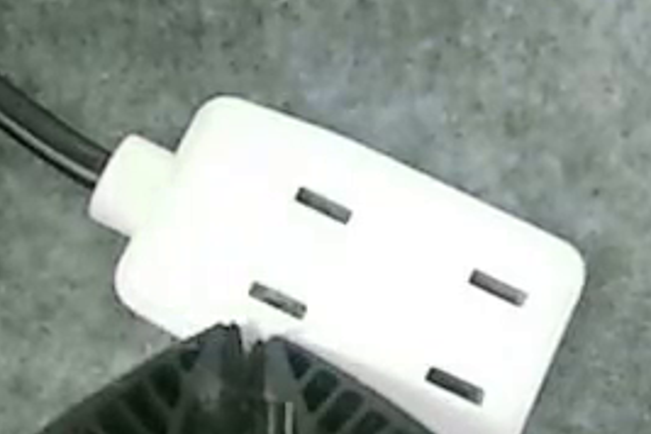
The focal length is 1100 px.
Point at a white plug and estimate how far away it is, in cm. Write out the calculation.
Location: (276, 230)
Opposite edges: (104, 168), (548, 364)
Size in pixels = √((548 - 104)² + (364 - 168)²) = 485 px
Real size ≈ 5.9 cm
Depth = focal length × real size / size in pixels = 1100 × 5.9 / 485 = 13.4 cm
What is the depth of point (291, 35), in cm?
15.0
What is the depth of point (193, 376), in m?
0.117
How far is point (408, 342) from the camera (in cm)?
13.1
